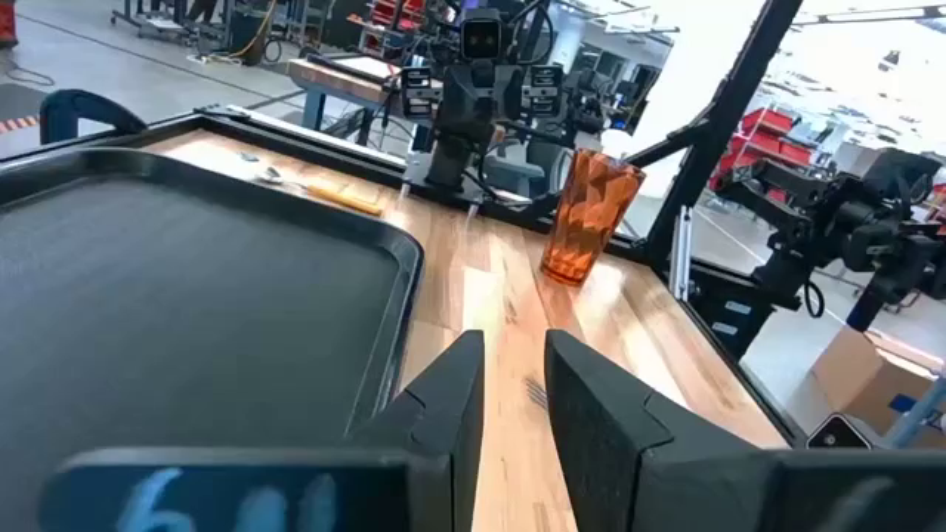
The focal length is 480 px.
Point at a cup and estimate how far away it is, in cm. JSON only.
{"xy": [602, 183], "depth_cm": 57.3}
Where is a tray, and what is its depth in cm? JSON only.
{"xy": [209, 296], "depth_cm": 36.4}
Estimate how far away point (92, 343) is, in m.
0.288
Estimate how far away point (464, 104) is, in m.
0.573
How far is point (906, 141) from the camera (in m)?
4.165
